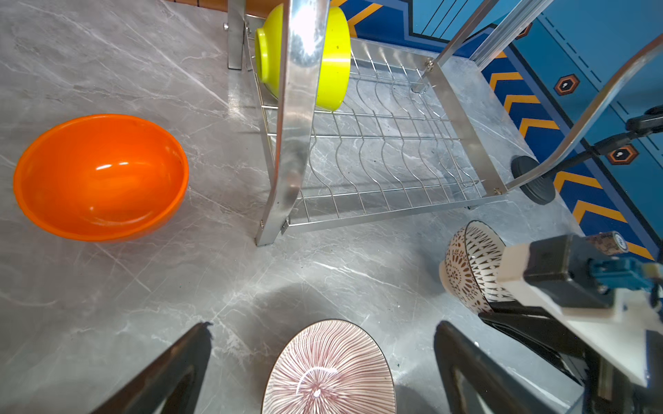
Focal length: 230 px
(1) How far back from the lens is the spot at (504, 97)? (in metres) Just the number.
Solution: 0.700
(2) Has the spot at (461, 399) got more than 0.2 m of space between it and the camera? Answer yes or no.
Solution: No
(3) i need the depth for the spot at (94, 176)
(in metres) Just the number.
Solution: 0.210
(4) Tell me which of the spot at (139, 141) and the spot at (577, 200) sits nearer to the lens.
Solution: spot at (139, 141)
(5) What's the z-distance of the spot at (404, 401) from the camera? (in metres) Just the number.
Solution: 0.254
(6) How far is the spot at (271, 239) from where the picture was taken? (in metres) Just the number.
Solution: 0.254
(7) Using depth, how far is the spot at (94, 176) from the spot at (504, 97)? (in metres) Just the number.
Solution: 0.939
